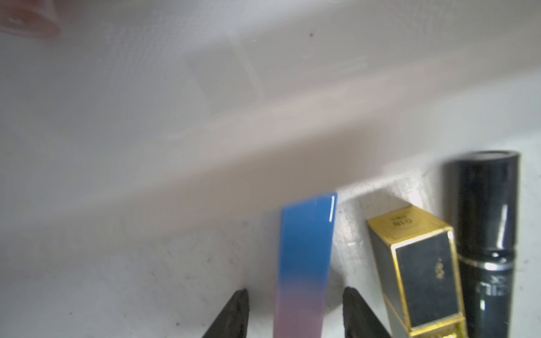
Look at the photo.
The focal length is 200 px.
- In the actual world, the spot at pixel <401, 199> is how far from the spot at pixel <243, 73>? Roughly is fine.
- 8 centimeters
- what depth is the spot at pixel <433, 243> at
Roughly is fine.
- 7 centimeters
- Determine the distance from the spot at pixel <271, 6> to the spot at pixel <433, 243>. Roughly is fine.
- 10 centimeters
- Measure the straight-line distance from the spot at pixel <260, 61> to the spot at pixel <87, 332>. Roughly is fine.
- 14 centimeters
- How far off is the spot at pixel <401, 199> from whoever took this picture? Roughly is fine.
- 9 centimeters
